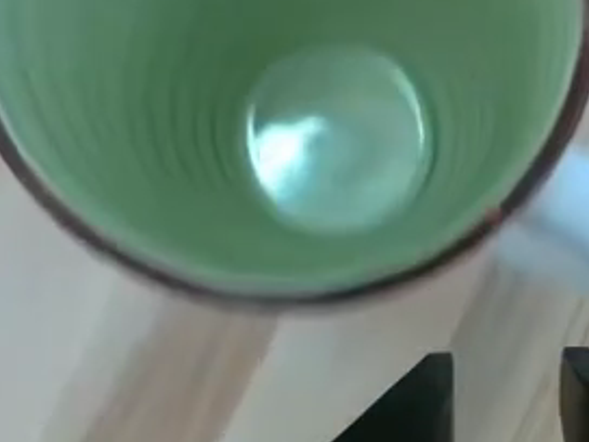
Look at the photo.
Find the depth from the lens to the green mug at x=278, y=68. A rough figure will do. 186 millimeters
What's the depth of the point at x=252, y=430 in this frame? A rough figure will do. 196 millimeters
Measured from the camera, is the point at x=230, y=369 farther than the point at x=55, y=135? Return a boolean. True
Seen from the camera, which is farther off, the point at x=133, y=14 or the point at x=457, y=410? The point at x=457, y=410
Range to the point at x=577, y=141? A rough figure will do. 195 millimeters
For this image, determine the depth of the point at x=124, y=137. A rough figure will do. 129 millimeters
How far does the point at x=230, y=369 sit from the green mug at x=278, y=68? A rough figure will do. 82 millimeters
